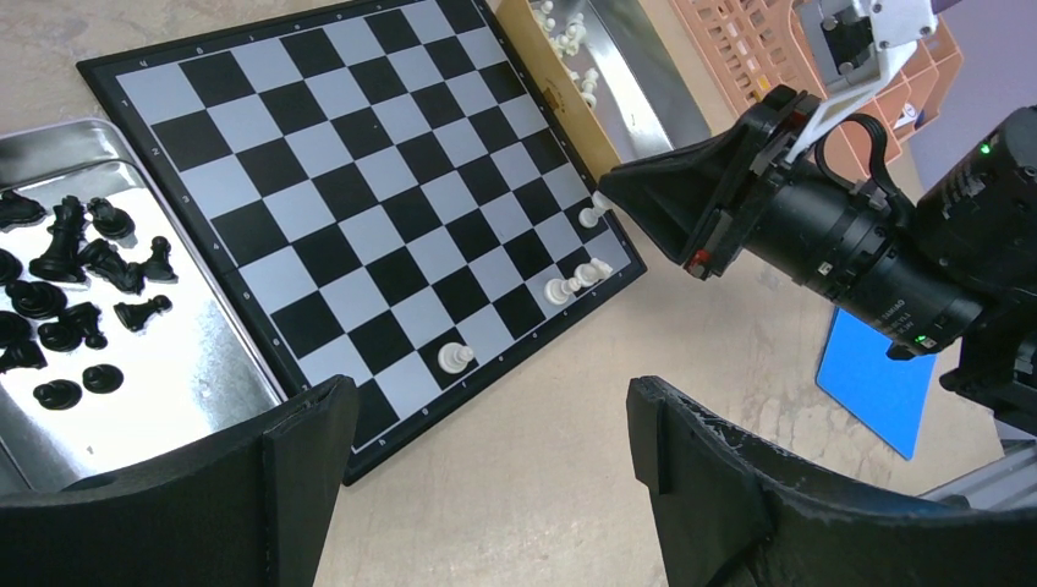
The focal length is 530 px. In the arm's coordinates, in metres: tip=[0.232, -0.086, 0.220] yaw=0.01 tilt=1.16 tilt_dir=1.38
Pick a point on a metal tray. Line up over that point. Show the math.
Metal tray: at (199, 385)
Where the gripper would land: (374, 422)
Gap right in the picture: about -0.096 m
Gap up in the picture: about 0.018 m
Picture right, in the arm's axes = (cos(yaw), sin(yaw)) = (cos(0.01), sin(0.01)) = (1.000, 0.010)
Picture up, in the arm's axes = (-sin(yaw), cos(yaw)) = (-0.010, 1.000)
Move = gap right * picture right + gap up * picture up = -0.096 * (1.000, 0.010) + 0.018 * (-0.010, 1.000) = (-0.096, 0.017) m
New position = tip + move = (0.232, -0.086) + (-0.096, 0.017) = (0.136, -0.069) m
Distance to move = sqrt((-0.096)^2 + 0.017^2) = 0.097 m
Already lined up (within 0.02 m)? 0.097 >= 0.02, so no
